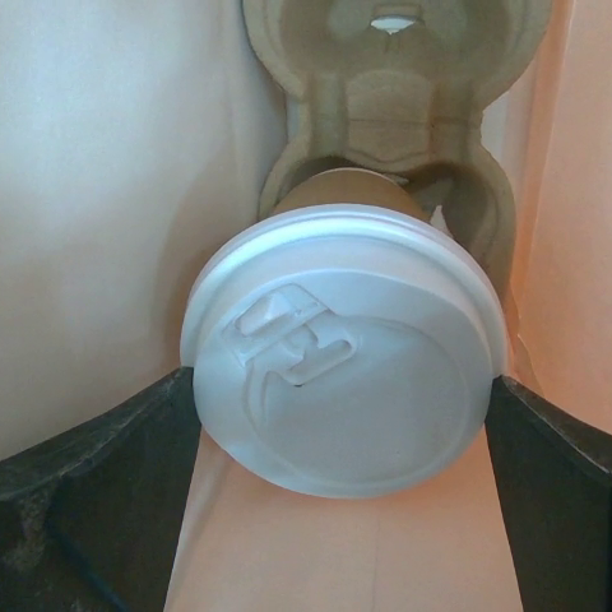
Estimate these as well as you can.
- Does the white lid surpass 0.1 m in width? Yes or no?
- no
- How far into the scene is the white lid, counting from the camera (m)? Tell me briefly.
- I'd estimate 0.136 m.
